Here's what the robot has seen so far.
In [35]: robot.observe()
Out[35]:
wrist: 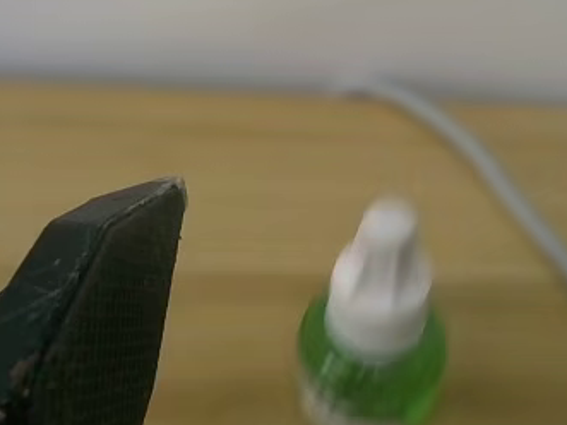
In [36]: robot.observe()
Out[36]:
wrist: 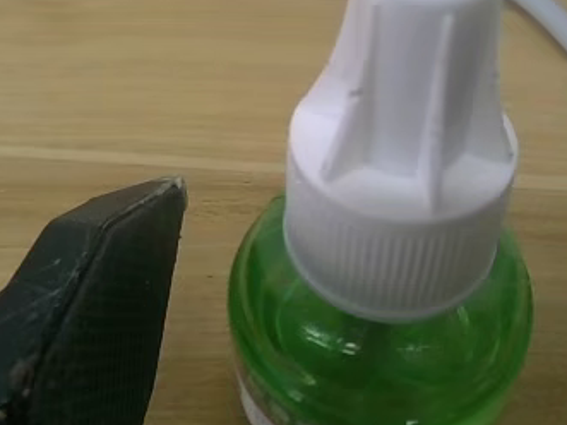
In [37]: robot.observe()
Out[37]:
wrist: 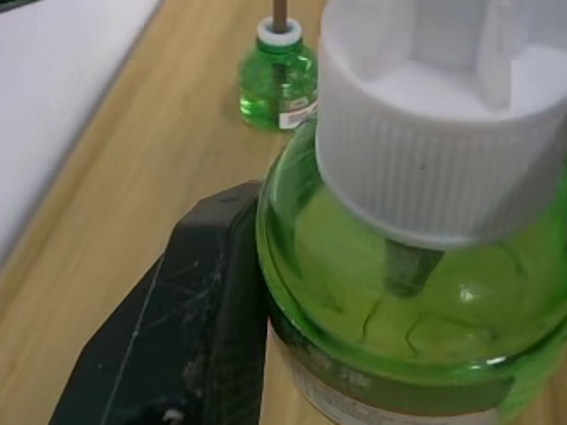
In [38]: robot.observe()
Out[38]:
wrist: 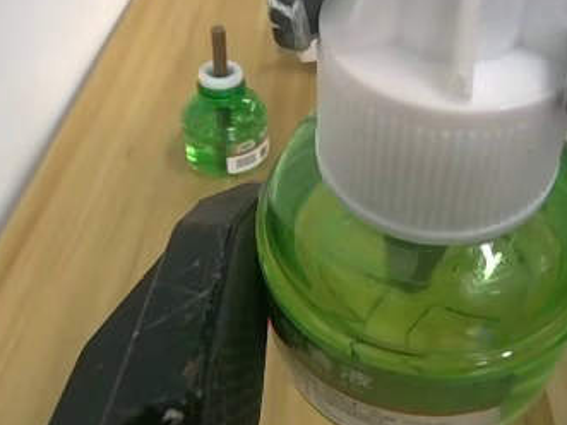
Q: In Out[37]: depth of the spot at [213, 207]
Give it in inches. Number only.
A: 3
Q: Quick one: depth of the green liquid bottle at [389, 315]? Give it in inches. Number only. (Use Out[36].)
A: 3
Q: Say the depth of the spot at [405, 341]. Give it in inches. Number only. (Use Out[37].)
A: 3
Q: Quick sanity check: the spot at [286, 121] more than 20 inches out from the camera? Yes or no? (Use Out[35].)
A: No.
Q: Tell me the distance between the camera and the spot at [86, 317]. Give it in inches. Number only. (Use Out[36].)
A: 3
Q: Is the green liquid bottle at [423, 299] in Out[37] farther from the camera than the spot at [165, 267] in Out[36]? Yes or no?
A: No.
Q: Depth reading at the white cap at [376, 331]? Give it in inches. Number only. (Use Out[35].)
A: 7
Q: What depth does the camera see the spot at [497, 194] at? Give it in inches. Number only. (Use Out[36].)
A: 3
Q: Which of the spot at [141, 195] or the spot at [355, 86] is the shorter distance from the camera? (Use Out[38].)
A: spot at [355, 86]
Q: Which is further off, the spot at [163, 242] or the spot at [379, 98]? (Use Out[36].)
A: spot at [163, 242]
